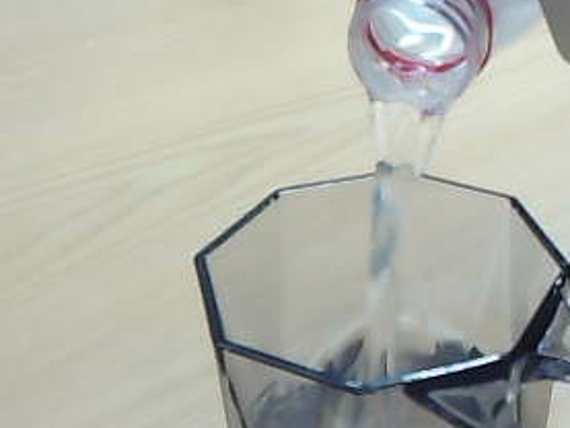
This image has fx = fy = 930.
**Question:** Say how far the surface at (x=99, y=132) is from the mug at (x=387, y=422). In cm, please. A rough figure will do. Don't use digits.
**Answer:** Thirty-five centimetres

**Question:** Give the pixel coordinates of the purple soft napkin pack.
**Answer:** Not in view

